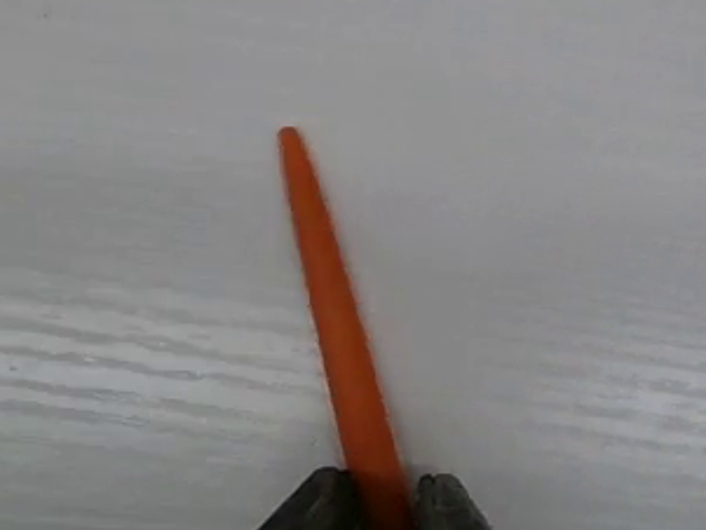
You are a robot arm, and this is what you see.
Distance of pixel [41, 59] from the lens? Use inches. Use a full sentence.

Pixel [41, 59] sits 5.6 inches from the camera.

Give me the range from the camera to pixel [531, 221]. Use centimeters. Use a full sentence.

Relative to the camera, pixel [531, 221] sits at a depth of 13.4 centimeters.

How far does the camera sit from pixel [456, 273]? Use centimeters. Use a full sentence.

The z-distance from the camera to pixel [456, 273] is 13.4 centimeters.

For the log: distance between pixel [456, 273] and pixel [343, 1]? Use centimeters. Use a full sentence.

The vector from pixel [456, 273] to pixel [343, 1] has a length of 4.3 centimeters.

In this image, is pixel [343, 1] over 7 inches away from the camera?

no

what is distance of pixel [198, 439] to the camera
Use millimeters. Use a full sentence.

The distance from the camera to pixel [198, 439] is 135 millimeters.

